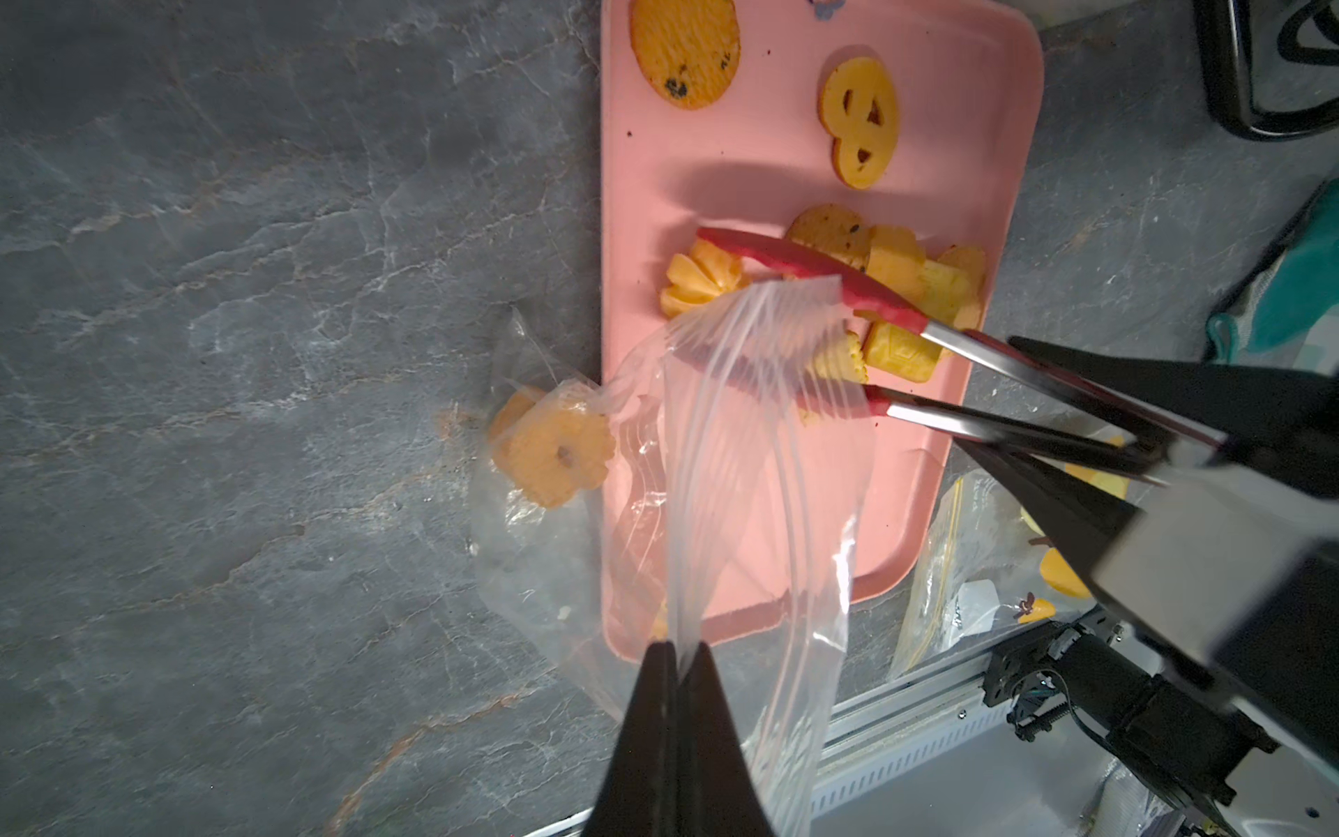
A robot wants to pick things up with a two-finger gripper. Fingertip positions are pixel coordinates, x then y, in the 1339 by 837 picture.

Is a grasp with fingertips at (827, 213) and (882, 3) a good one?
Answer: No

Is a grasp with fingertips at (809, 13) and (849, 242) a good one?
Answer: No

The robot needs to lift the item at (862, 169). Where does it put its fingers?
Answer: [[806, 163], [905, 86]]

